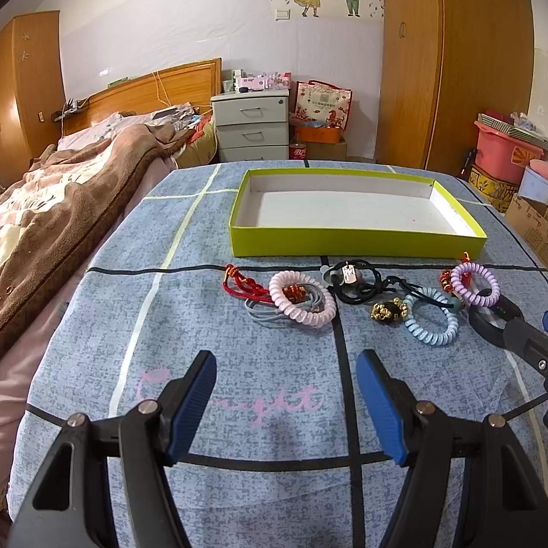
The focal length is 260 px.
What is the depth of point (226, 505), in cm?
10.4
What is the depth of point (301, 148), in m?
1.432
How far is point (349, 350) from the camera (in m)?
0.175
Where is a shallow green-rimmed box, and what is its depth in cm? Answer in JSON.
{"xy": [287, 212], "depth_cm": 30.9}
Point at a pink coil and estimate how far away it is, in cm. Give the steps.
Location: (280, 280)
Edges: (269, 282), (335, 315)
Size in the image = √((335 − 269)² + (315 − 282)²) = 74 px
Physical size ≈ 5.5 cm
Distance from the camera = focal length × physical size ÷ size in the image = 260 × 5.5 ÷ 74 = 19.3 cm
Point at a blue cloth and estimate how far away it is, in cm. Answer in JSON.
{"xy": [127, 334], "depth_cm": 18.4}
